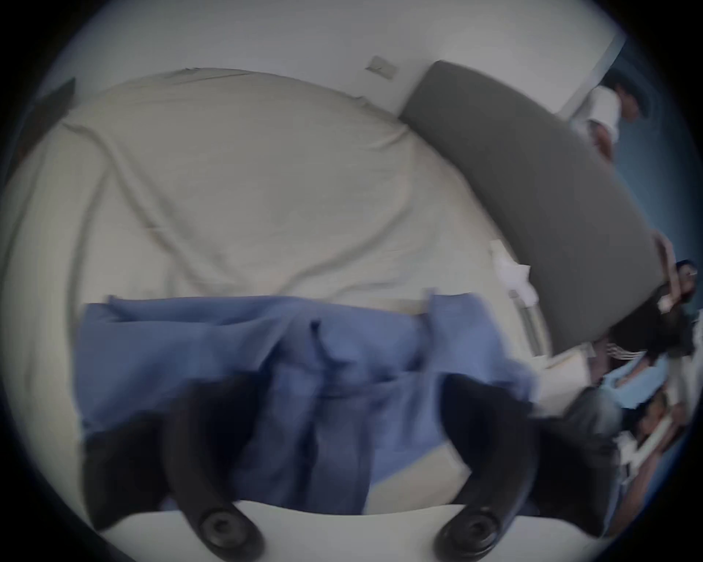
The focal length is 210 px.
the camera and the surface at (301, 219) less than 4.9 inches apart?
No
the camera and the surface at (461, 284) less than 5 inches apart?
No
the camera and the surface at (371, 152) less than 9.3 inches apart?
No
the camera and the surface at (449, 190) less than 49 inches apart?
Yes
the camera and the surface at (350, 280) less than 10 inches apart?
Yes
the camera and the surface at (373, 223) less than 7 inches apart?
No
